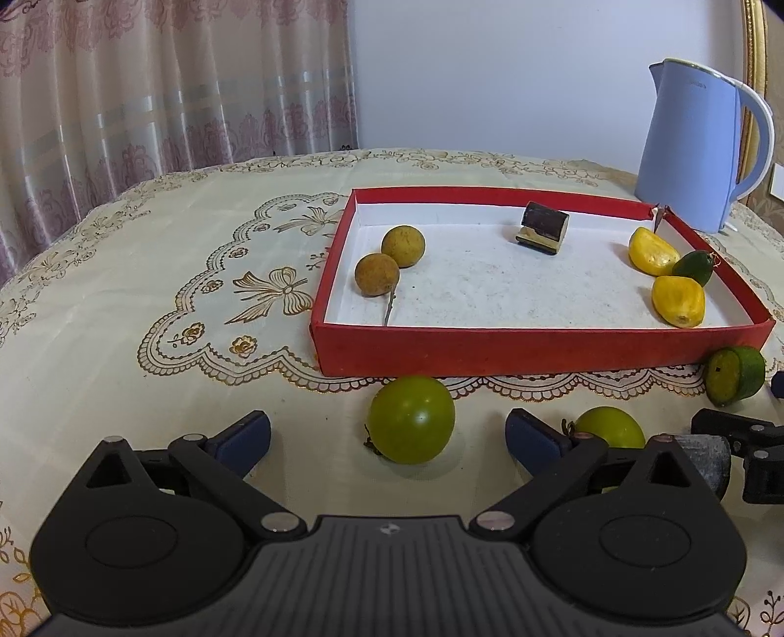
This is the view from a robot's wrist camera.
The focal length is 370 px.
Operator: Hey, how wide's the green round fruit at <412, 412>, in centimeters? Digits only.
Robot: 3.3
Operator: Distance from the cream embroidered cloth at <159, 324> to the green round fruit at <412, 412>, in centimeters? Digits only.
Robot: 19.5
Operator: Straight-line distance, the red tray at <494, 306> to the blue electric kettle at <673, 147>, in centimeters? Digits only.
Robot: 39.8
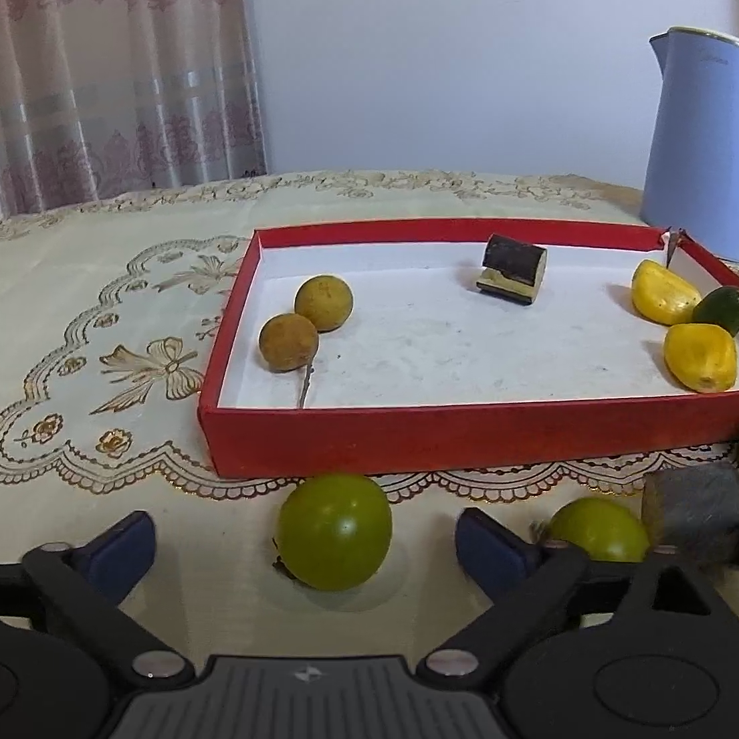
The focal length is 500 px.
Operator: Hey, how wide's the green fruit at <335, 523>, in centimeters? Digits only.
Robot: 3.3
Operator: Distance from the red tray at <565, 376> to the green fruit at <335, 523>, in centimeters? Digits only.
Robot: 15.1
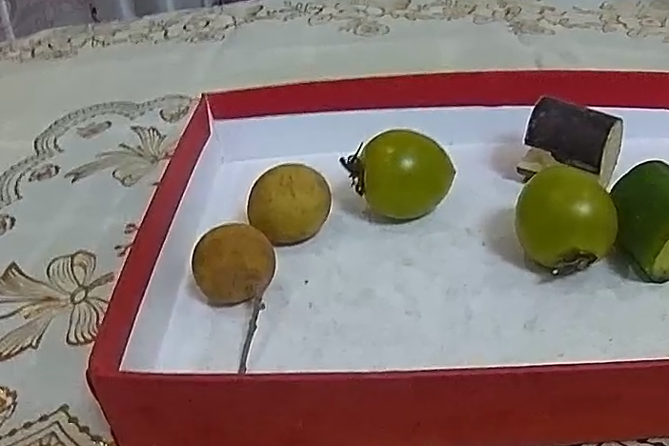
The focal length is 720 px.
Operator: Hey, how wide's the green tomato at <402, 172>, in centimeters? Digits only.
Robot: 3.5
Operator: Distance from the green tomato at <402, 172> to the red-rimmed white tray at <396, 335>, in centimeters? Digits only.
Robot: 6.7
